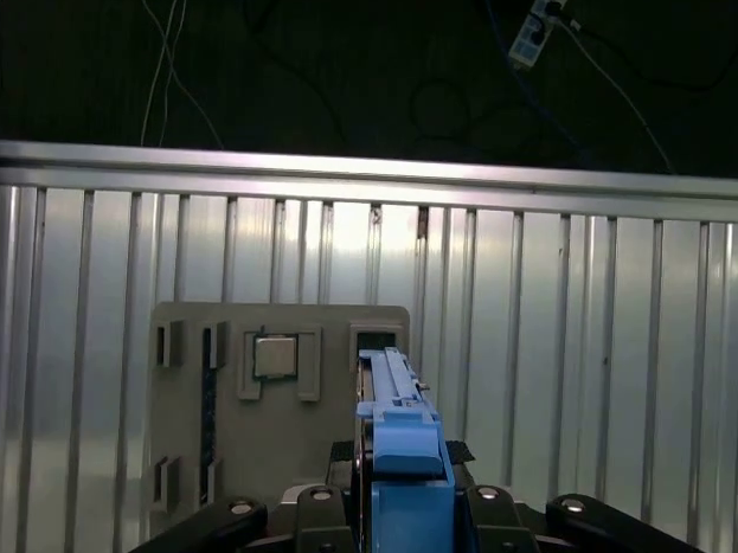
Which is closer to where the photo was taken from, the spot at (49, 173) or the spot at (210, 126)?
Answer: The spot at (49, 173).
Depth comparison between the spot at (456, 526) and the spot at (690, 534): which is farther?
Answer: The spot at (690, 534).
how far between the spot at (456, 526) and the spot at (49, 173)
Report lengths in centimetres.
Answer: Around 42.5cm.
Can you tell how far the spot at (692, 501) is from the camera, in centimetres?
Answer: Around 39.3cm.
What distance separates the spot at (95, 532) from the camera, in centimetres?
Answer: Around 38.1cm.
